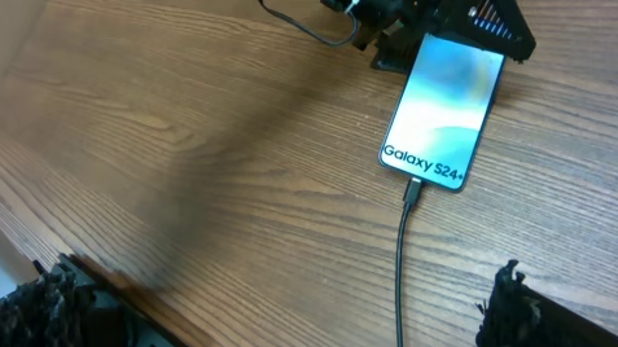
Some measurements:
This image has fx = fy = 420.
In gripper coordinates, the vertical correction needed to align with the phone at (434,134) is 7.2cm down.
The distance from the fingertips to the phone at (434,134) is 30.2cm.
